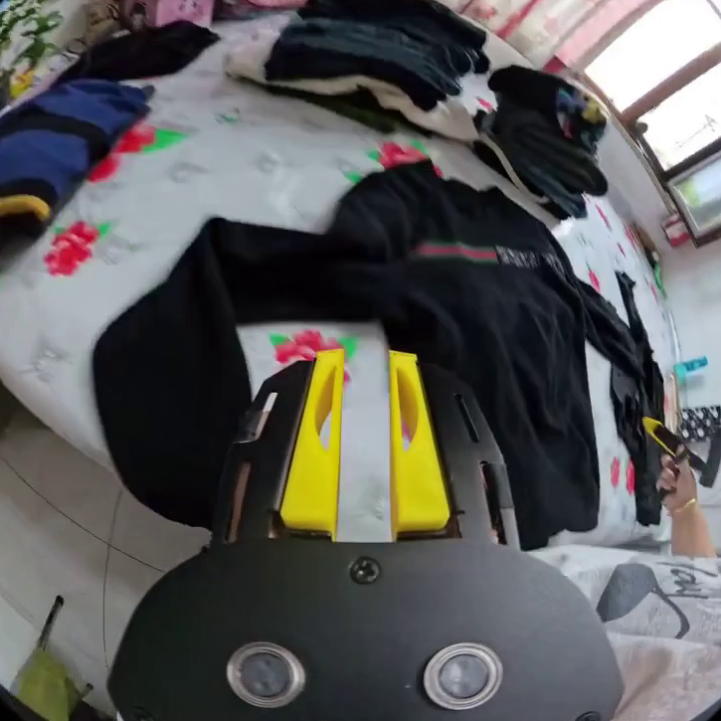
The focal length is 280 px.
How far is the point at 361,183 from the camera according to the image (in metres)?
0.365

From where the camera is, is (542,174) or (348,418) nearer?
(348,418)

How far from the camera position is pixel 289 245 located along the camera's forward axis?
281 mm

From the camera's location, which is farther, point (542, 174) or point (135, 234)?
point (542, 174)

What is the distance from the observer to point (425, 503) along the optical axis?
0.065 meters

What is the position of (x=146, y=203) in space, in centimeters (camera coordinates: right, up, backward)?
(-26.7, 19.1, -25.4)

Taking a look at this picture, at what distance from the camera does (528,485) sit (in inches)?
13.35

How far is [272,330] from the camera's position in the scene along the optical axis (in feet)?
0.906

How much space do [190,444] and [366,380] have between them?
18.6 cm

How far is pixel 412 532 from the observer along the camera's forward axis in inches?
2.43

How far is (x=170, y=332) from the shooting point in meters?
0.234

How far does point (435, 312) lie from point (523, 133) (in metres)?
0.559

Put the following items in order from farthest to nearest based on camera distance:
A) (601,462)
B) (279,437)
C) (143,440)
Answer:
(601,462)
(143,440)
(279,437)

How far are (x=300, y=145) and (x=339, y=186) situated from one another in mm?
105

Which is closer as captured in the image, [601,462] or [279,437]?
[279,437]

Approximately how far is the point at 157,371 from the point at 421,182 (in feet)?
1.464

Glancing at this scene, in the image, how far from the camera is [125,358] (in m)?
0.212

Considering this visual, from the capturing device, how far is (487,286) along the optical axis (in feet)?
1.255

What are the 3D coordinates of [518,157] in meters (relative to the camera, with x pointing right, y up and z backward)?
(0.379, 0.490, -0.501)

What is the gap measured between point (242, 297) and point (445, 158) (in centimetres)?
50.3

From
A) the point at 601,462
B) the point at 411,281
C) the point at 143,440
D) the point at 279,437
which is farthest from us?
the point at 601,462

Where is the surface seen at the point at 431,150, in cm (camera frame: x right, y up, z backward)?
(14.1, 42.8, -46.5)

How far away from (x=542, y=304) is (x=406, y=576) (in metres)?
0.525
